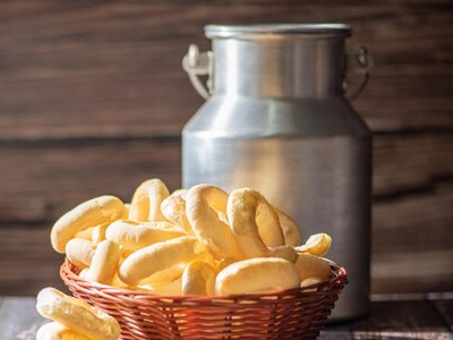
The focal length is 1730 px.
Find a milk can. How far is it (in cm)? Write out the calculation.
Pixel: (289, 133)
Edges: (232, 26), (366, 309)
Apparent size = √((366 − 232)² + (309 − 26)²) = 313 px
Physical size ≈ 21.5 cm
Distance from the camera = focal length × physical size / apparent size = 1730 × 21.5 / 313 = 118.8 cm
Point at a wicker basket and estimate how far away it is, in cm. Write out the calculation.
Pixel: (212, 326)
Edges: (69, 288), (321, 326)
Apparent size = √((321 − 69)² + (326 − 288)²) = 255 px
Physical size ≈ 15.1 cm
Distance from the camera = focal length × physical size / apparent size = 1730 × 15.1 / 255 = 102.4 cm
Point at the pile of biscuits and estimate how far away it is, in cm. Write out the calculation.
Pixel: (190, 243)
Edges: (52, 231), (326, 252)
Apparent size = √((326 − 52)² + (252 − 231)²) = 275 px
Physical size ≈ 16.5 cm
Distance from the camera = focal length × physical size / apparent size = 1730 × 16.5 / 275 = 103.8 cm
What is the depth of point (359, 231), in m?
1.21
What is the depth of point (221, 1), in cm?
142.8
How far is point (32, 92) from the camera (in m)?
1.46
